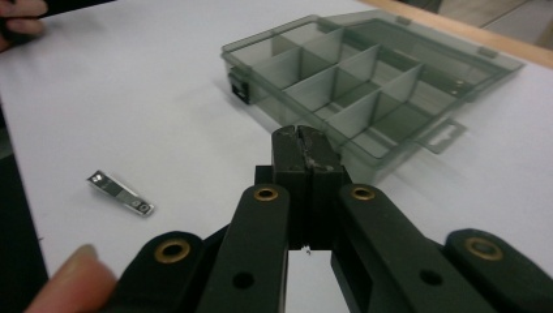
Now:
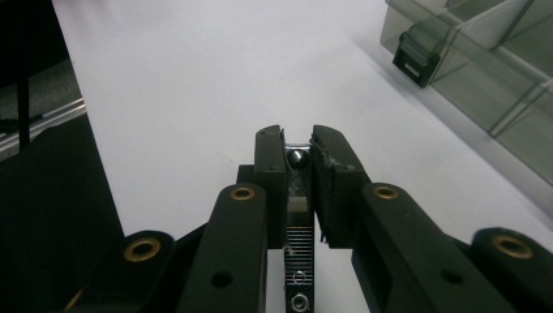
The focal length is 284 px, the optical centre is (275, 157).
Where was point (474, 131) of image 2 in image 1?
[273, 125]
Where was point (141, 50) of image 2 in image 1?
[62, 94]
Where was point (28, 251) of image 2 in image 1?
out of view
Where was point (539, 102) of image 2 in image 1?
[284, 100]
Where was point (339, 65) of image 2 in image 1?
[201, 96]
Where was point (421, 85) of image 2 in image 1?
[247, 103]
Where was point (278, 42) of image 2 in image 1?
[163, 85]
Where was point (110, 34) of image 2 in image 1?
[38, 85]
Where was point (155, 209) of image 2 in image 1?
[58, 187]
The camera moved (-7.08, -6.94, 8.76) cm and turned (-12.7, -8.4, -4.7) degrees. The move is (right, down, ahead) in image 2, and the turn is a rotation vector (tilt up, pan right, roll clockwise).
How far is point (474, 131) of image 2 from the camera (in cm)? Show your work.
Same point in image 1: (273, 125)
Lens distortion: small
Without the rotation = (273, 125) rotated by (12.7, 8.4, 4.7) degrees = (322, 59)
Parallax in x = 322 − 474 = -152 px
Pixels from centre = 322 − 275 = 47 px
Depth = (focal length × move right − pixels from centre × move ahead) ÷ parallax = (284 × (-7.08) − 47 × 8.76) ÷ (-152) = (-2010.72 − 411.72) ÷ (-152) = -2422.44 ÷ (-152) = 15.9 cm
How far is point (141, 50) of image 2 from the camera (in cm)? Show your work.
Same point in image 1: (62, 94)
Lens distortion: small
Without the rotation = (62, 94) rotated by (12.7, 8.4, 4.7) degrees = (115, 17)
Parallax in y = 17 − 50 = -33 px
Pixels from centre = 17 − 157 = -140 px
Depth = (focal length × move down − pixels from centre × move ahead) ÷ parallax = (284 × (-6.94) − (-140) × 8.76) ÷ (-33) = (-1970.96 − (-1226.4)) ÷ (-33) = -744.56 ÷ (-33) = 22.6 cm
